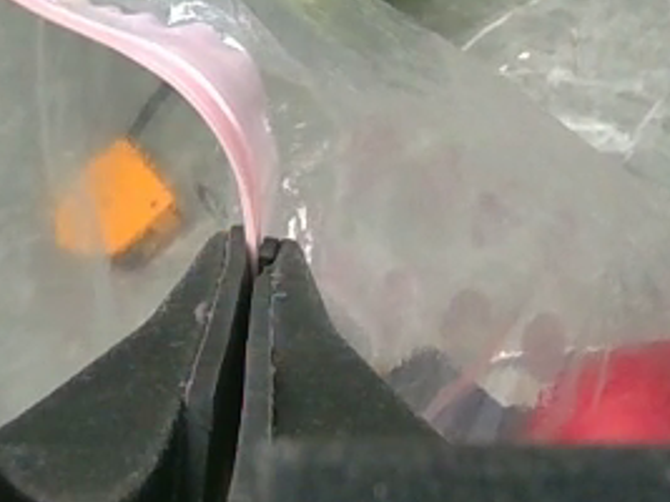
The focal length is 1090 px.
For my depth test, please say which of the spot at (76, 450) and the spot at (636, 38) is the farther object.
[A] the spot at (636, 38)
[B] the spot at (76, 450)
[A]
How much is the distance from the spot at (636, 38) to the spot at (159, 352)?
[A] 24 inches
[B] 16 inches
[B]
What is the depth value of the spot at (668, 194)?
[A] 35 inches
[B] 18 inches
[B]
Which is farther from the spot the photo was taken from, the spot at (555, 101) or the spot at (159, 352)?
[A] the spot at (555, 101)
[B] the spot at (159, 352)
[A]
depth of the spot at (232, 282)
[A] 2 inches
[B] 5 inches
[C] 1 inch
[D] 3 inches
[B]
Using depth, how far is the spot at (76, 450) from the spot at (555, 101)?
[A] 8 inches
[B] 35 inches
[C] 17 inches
[C]
